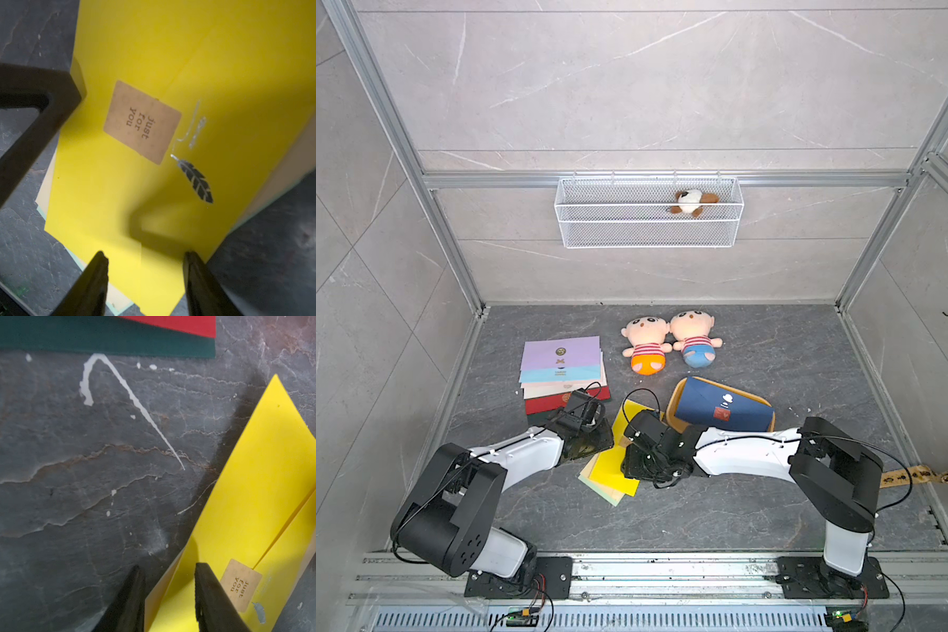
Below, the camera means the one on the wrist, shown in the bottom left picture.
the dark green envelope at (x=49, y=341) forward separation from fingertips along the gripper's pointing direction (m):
0.024
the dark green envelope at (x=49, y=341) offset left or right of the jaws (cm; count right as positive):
-4.8
